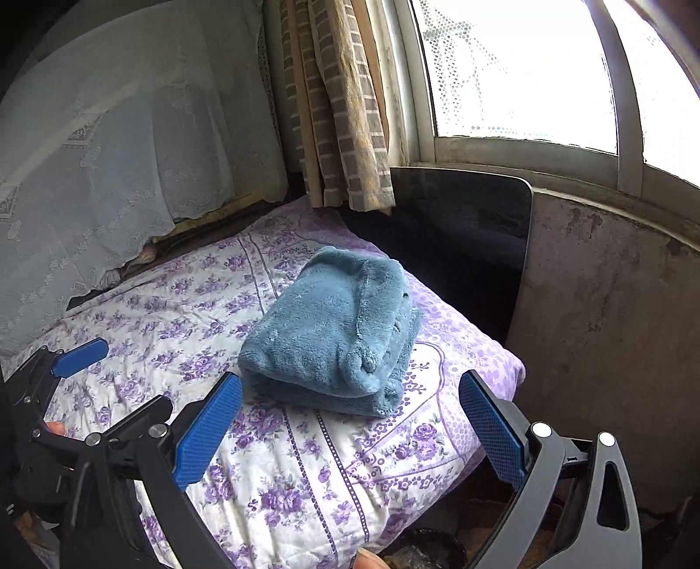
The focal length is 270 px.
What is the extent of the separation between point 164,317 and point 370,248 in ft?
1.578

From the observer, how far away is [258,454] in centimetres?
22.3

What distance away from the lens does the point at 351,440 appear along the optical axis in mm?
236

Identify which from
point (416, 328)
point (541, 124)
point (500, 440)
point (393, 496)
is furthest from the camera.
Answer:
point (541, 124)

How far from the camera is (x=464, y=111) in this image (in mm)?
546

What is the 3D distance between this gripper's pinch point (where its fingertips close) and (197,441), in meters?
0.080

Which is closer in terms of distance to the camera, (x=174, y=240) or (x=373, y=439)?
(x=373, y=439)

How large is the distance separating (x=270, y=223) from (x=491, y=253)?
0.577 meters

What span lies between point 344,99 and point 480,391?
22.03 inches

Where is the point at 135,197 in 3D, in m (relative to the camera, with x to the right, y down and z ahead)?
(-0.708, -0.331, 0.628)

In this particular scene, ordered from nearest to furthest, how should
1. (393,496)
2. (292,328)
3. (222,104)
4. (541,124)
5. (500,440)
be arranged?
(500,440)
(393,496)
(292,328)
(541,124)
(222,104)

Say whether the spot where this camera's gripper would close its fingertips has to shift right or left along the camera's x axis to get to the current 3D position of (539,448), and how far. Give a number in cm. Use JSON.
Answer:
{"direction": "right", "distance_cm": 5.6}

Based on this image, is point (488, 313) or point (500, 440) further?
point (488, 313)

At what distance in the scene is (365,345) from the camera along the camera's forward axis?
0.237m

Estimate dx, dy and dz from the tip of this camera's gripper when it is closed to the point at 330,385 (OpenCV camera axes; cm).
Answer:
(-2.0, 4.1, 10.2)

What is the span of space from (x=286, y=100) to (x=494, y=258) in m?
0.897

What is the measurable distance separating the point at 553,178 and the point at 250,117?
0.950 m

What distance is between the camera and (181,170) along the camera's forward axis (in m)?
0.688

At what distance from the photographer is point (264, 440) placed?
0.239 m

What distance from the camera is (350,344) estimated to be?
25.5 centimetres

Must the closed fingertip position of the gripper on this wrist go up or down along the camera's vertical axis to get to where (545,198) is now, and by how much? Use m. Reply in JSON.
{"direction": "up", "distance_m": 0.211}

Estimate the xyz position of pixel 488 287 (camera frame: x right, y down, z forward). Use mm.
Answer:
(298, -24, 535)

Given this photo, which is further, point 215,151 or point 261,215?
point 261,215

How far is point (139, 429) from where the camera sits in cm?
9.7

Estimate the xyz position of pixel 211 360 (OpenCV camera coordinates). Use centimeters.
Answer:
(-21.0, 9.3, 36.1)

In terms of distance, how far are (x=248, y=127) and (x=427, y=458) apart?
1.046 m

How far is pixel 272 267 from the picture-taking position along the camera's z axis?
600mm
